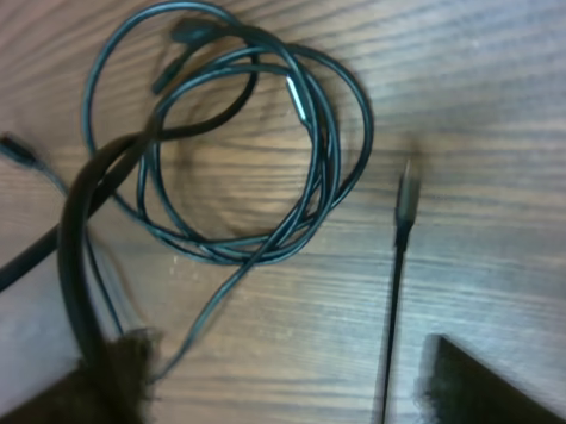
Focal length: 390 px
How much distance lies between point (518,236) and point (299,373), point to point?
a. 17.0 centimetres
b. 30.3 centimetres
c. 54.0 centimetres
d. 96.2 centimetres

a

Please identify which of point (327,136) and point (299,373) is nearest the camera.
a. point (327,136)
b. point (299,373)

a

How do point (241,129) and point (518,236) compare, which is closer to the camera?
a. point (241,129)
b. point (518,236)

b

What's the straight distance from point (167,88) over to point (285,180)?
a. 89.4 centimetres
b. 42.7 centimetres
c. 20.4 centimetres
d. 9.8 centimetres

d

